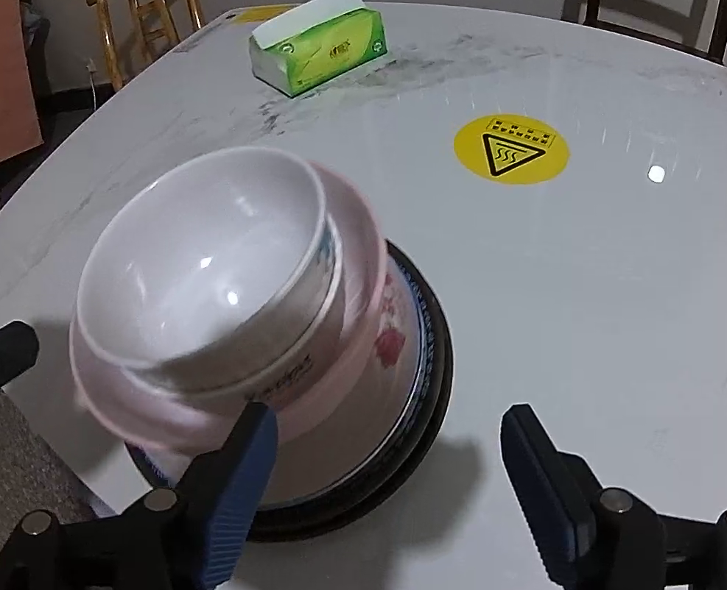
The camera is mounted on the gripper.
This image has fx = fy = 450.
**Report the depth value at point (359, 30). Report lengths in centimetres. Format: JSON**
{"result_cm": 44}

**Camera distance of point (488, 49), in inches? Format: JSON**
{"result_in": 18}

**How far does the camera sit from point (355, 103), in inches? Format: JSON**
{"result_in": 17}

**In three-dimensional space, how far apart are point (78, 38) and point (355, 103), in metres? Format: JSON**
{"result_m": 2.13}

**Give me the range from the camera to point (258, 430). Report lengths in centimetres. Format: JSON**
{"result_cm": 10}

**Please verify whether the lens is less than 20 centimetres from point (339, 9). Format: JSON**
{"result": false}

